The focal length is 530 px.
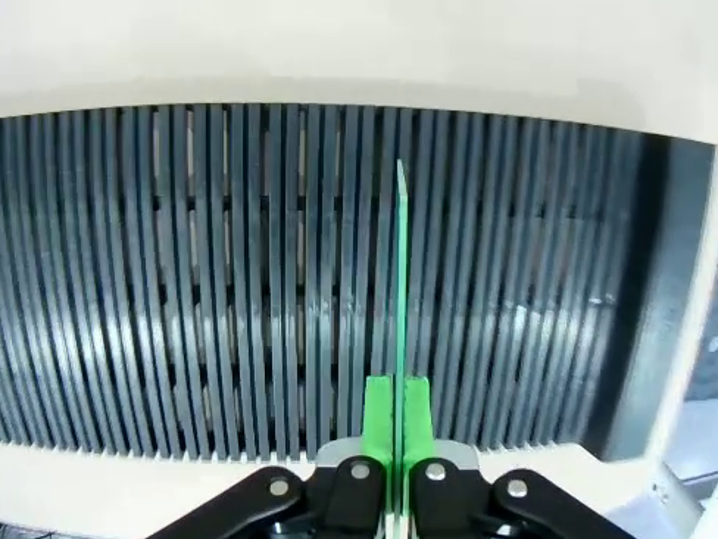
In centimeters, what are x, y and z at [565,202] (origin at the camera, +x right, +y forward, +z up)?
(9.7, 23.3, 3.2)

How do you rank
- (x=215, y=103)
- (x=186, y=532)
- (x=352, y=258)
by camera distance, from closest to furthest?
(x=186, y=532) < (x=215, y=103) < (x=352, y=258)

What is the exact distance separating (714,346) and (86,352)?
1.075 meters

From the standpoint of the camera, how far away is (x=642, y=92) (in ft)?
0.795

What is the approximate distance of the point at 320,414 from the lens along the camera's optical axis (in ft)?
0.855

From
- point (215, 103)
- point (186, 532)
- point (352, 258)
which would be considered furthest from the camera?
point (352, 258)

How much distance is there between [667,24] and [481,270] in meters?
0.174

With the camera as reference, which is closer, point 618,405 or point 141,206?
point 141,206

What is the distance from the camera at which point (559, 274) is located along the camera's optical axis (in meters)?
0.245

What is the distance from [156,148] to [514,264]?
170 millimetres

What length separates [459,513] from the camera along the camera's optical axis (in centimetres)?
8.9

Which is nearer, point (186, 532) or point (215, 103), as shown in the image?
point (186, 532)

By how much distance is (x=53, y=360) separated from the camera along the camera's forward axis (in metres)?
0.235

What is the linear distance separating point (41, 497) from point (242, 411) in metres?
0.173

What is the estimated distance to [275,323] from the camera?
240 mm

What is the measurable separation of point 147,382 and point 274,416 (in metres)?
0.066

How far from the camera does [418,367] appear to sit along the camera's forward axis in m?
0.254

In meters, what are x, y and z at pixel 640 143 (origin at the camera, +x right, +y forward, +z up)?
(0.135, 0.223, 0.061)

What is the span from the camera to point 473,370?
0.256 meters

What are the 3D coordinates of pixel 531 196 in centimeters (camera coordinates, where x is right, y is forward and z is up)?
(7.9, 23.2, 3.4)

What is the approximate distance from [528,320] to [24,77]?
279 millimetres

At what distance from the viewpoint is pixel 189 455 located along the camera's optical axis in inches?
10.19

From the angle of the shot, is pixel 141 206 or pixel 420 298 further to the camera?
pixel 420 298
